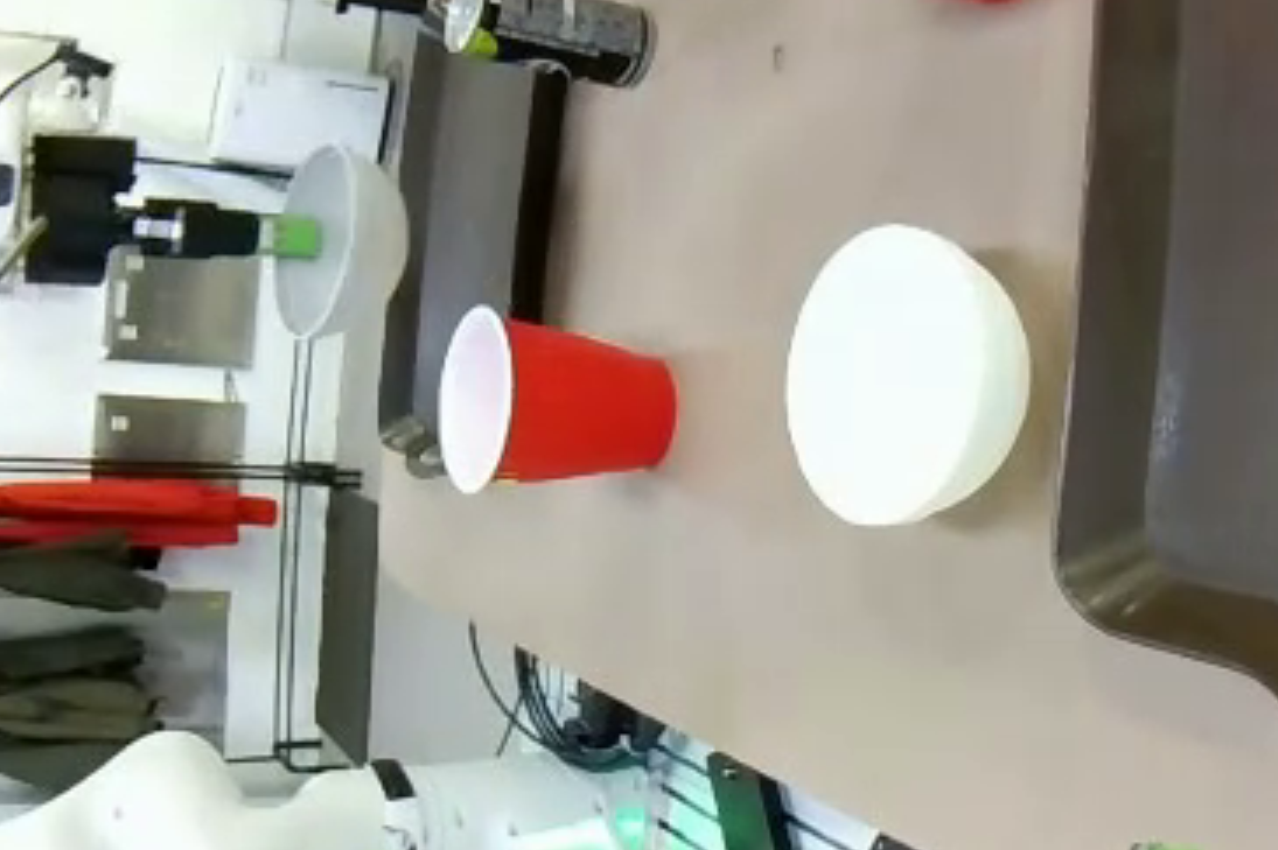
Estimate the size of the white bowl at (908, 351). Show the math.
Real span ≈ 10.7 cm
Edge pixels: (908, 229), (908, 522)
Span in pixels = 522 - 229 = 293 px
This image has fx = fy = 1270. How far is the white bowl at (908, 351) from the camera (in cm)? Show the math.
Depth = focal length × real span / span in pixels = 1270 × 10.7 / 293 = 46.4 cm
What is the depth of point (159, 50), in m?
3.051
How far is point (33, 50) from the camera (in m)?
2.846
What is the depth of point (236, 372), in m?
3.580
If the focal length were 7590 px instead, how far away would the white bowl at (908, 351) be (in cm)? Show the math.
Depth = focal length × real span / span in pixels = 7590 × 10.7 / 293 = 277.2 cm
